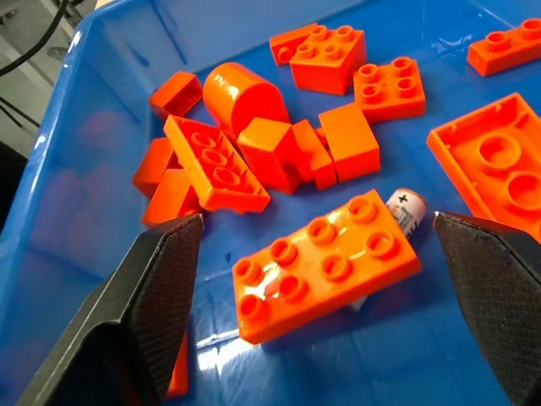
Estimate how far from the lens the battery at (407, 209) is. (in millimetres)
119 mm
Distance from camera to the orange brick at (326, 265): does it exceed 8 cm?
yes
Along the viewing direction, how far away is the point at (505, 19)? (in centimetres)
17.6 cm
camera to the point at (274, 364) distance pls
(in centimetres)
11.6 cm
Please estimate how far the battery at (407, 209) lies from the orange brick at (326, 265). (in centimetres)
3.6 cm
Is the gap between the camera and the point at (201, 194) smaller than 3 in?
no
